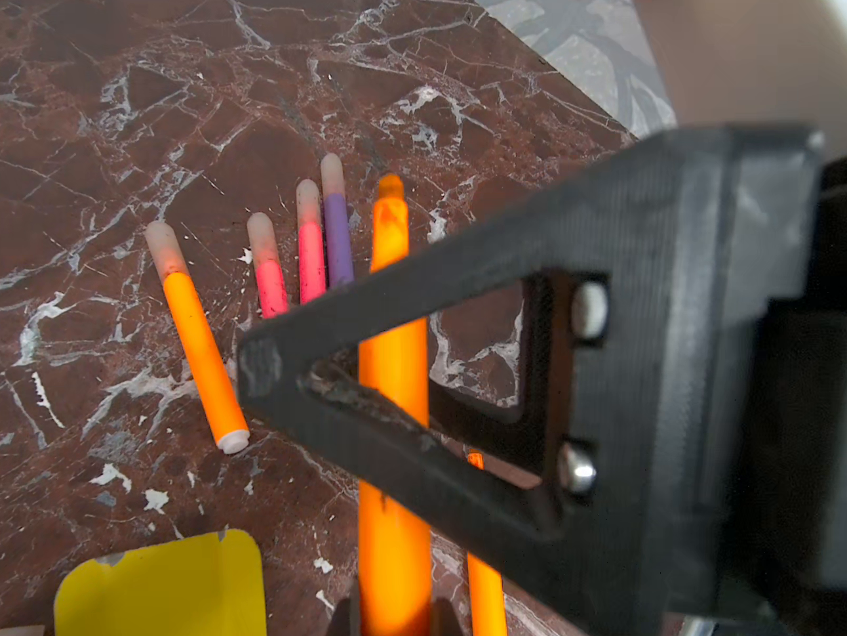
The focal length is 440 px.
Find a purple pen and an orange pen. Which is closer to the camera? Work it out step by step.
Purple pen: pixel (332, 169), depth: about 30.8 cm
Orange pen: pixel (231, 434), depth: about 21.0 cm
Compare the depths: 21.0 < 30.8
Closer to the camera: orange pen
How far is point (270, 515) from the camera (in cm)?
21.1
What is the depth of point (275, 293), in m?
0.250
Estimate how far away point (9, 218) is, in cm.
24.7
